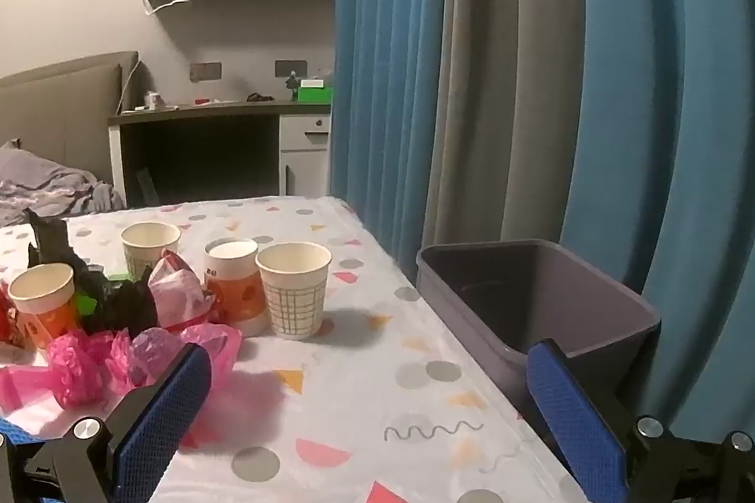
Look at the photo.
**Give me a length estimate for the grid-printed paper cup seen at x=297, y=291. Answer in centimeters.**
That's around 9.2 centimeters.

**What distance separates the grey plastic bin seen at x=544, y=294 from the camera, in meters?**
The depth is 0.508 meters.

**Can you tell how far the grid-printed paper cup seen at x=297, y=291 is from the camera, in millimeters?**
About 331 millimeters.

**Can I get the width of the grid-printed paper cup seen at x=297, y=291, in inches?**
2.3 inches

